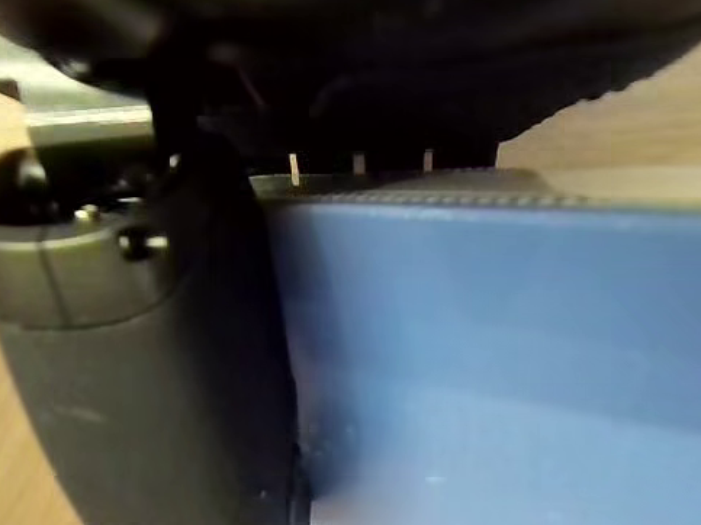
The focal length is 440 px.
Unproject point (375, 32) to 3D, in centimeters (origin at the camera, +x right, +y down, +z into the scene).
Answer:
(0.3, -2.5, 4.9)

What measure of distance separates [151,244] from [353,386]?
47mm

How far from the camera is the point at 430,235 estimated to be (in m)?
0.06

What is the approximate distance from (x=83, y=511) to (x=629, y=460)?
8.2 cm

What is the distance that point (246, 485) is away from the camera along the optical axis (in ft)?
0.21

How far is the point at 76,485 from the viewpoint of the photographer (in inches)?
2.39

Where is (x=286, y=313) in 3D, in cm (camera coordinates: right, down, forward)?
(-1.1, 0.9, 7.3)

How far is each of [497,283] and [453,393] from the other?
0.075ft

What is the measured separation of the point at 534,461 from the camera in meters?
0.07

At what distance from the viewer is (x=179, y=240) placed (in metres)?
0.05

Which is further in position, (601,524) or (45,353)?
(601,524)

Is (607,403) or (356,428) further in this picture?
(356,428)

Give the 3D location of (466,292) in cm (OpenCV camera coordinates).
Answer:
(1.7, 0.4, 6.4)

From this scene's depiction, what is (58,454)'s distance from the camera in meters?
0.06

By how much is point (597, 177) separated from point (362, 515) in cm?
9.1

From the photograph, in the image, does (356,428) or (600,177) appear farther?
(356,428)

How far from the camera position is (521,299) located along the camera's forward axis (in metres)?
0.06

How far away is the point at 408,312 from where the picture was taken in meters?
0.07

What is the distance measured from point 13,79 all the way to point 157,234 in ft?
0.08

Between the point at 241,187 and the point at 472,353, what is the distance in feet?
0.14

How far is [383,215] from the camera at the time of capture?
0.212 ft
